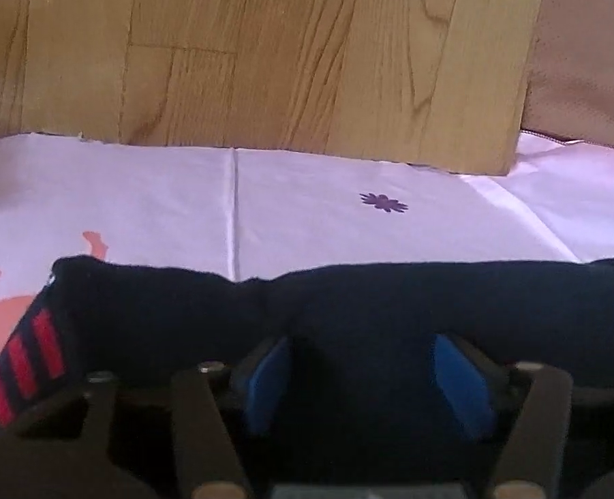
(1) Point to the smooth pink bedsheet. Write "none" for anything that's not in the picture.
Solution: column 150, row 193
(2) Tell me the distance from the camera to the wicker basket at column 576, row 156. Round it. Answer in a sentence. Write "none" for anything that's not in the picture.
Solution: none
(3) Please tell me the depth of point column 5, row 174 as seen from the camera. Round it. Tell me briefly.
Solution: Close to 29 cm.
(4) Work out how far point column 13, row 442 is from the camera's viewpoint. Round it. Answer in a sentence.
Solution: Its depth is about 7 cm.
